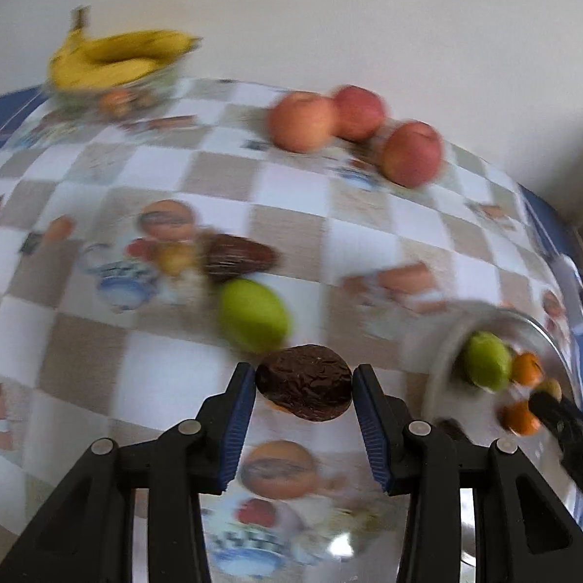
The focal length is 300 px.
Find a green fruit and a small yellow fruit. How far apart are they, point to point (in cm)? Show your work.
Green fruit: at (252, 315), depth ~ 17.1 cm
Small yellow fruit: at (175, 260), depth ~ 18.8 cm
Offset across the image ~ 6.6 cm
Depth offset = 18.8 - 17.1 = 1.7 cm
Total distance = sqrt(offset across the image**2 + depth offset**2) = sqrt(6.6**2 + 1.7**2) = 6.8 cm
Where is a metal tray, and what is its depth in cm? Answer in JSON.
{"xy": [534, 326], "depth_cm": 23.2}
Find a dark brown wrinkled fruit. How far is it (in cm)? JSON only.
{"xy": [303, 390], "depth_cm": 11.7}
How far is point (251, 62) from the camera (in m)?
0.325
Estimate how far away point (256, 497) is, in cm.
14.9
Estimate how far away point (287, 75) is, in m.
0.344
